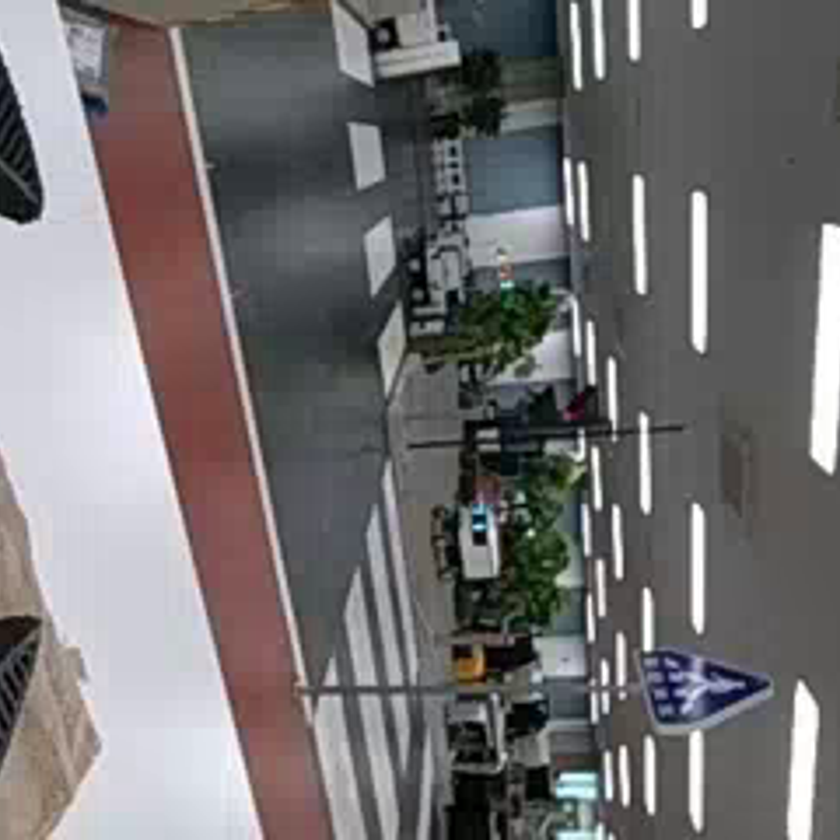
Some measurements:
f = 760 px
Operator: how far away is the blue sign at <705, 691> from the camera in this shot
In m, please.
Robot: 3.07 meters
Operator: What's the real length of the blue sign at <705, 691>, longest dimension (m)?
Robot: 0.48 meters
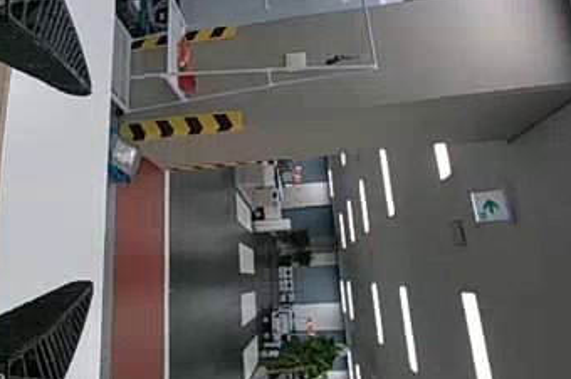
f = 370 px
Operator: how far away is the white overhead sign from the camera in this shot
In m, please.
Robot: 2.72 meters
